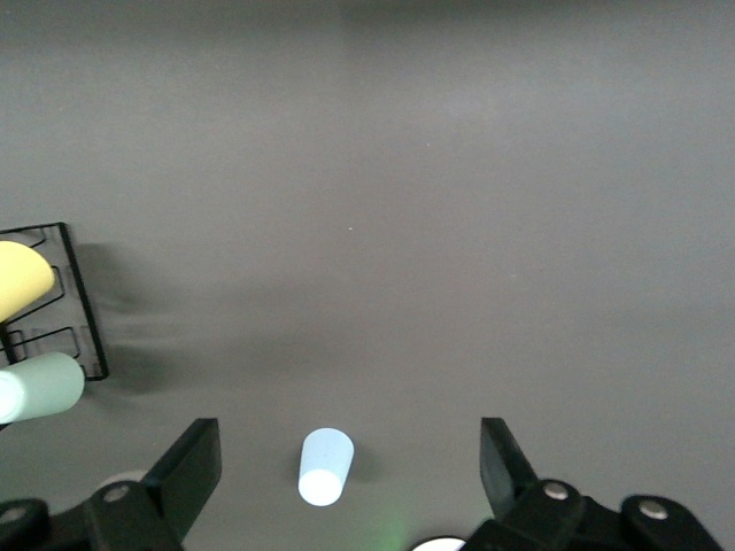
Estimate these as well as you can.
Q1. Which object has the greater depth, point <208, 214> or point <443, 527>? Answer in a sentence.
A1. Point <443, 527> is farther.

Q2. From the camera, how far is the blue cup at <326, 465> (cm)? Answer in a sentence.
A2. I'd estimate 58.5 cm.

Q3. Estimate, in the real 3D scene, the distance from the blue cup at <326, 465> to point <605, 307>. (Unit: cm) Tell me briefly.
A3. Roughly 42.9 cm.

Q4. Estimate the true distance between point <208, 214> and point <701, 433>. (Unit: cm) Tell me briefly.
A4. About 76.3 cm, straight-line.

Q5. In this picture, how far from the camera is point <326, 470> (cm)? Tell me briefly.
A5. 57.5 cm, roughly.

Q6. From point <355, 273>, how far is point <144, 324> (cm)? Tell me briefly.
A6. Looks like 30.6 cm.

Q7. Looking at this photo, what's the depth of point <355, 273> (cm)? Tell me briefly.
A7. Somewhere near 59.1 cm.

